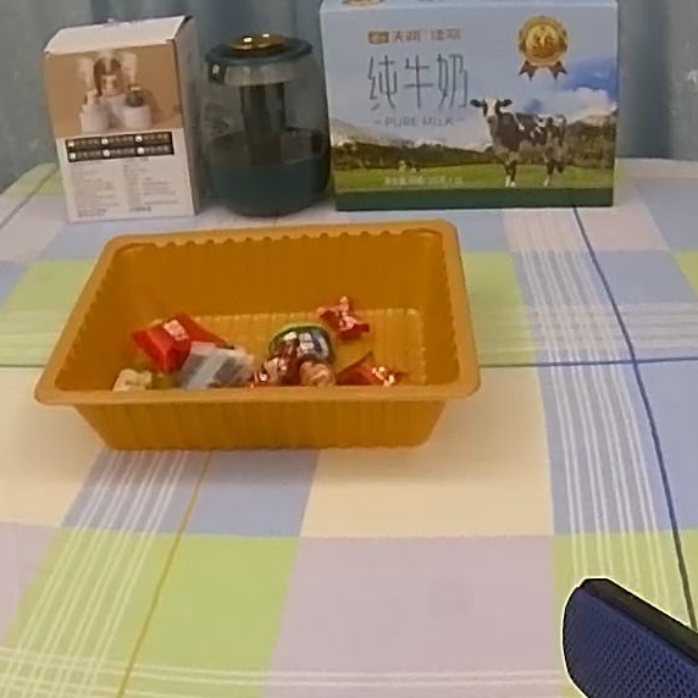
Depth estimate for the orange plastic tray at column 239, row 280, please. about 28.3 in
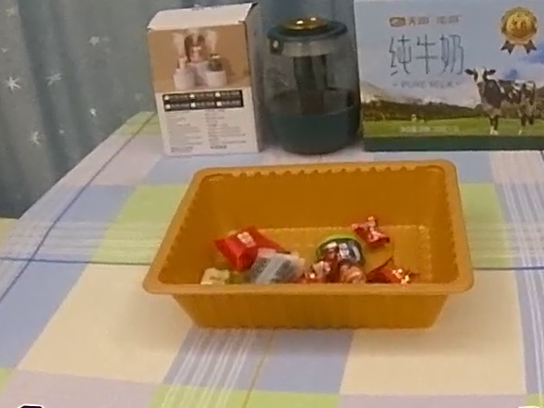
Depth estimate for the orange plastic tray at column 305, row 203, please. about 28.9 in
